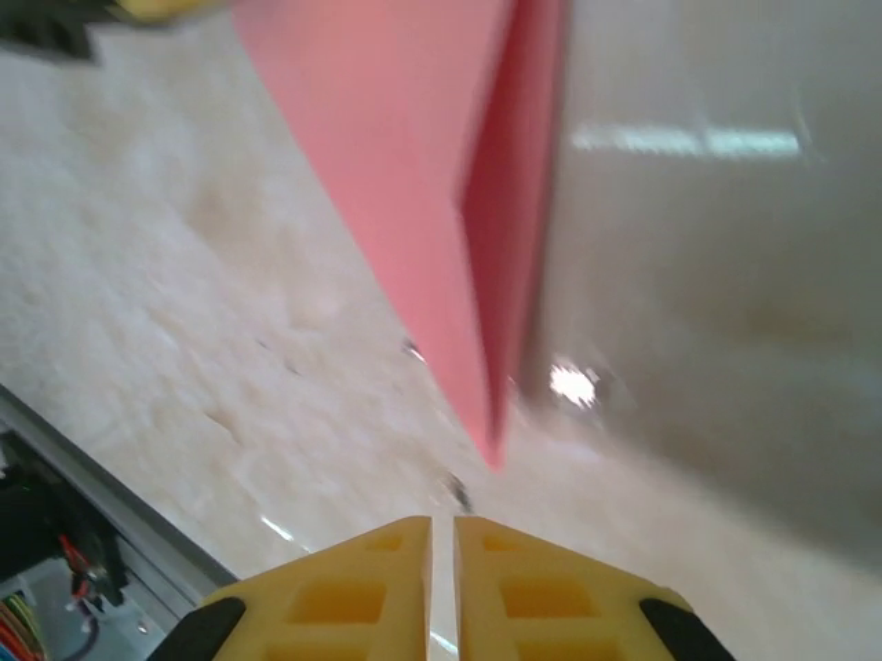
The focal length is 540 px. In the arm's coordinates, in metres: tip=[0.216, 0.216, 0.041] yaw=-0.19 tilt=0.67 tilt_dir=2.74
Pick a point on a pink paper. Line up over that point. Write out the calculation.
Pink paper: pixel (418, 103)
Going straight down, the gripper lands at: (537, 459)
Gap right in the picture ≈ -0.029 m
Gap up in the picture ≈ 0.073 m
Picture right, in the arm's axes = (cos(yaw), sin(yaw)) = (cos(-0.19), sin(-0.19)) = (0.982, -0.189)
Picture up, in the arm's axes = (-sin(yaw), cos(yaw)) = (0.189, 0.982)
Move = gap right × picture right + gap up × picture up = -0.029 × (0.982, -0.189) + 0.073 × (0.189, 0.982) = (-0.015, 0.077) m
Target = tip + move = (0.216, 0.216) + (-0.015, 0.077) = (0.201, 0.293) m
Length of the move = √((-0.015)² + 0.077²) = 0.078 m
Lined up already (within 0.02 m)? 0.078 ≥ 0.02, so no
